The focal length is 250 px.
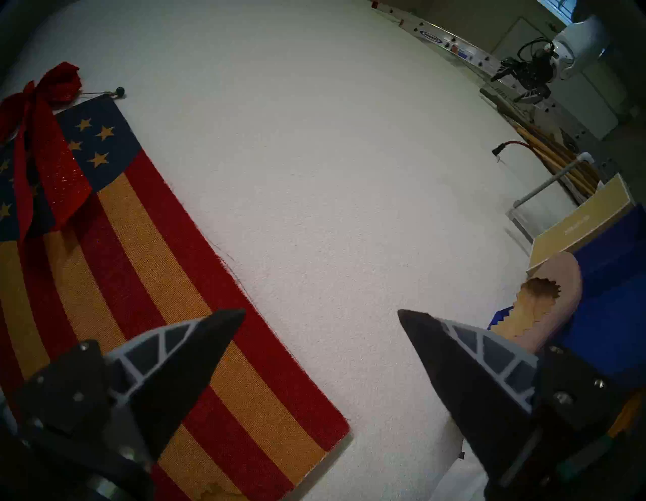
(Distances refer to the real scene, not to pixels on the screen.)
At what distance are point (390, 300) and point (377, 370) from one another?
118 millimetres

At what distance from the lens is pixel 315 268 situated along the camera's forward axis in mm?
389

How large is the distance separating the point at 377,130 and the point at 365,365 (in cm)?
60.0

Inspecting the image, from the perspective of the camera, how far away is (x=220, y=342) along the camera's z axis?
0.306 ft

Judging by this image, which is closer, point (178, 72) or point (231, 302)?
point (231, 302)

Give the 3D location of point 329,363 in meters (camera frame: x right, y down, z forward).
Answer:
(0.012, 0.156, 0.326)

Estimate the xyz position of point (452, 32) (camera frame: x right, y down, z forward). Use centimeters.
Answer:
(195.4, -322.0, 295.8)

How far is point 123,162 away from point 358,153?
0.477 meters

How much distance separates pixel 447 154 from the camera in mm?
764

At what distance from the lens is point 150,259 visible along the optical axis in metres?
0.297

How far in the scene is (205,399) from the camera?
252 mm

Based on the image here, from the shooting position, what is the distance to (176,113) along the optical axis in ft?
1.446

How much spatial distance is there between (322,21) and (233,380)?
4.959ft

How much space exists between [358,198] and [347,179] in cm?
5.0

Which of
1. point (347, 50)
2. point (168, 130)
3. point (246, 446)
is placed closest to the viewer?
point (246, 446)

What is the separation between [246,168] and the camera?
436mm

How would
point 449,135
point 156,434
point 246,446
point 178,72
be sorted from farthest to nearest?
point 449,135, point 178,72, point 246,446, point 156,434

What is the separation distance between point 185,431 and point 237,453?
0.062 meters

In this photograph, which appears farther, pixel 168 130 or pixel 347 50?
pixel 347 50

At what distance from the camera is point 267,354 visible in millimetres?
295

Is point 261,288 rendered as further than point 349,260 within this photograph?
No

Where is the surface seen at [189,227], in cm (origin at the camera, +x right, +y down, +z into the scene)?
(-18.6, -3.0, 33.3)

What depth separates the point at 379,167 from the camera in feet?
1.919
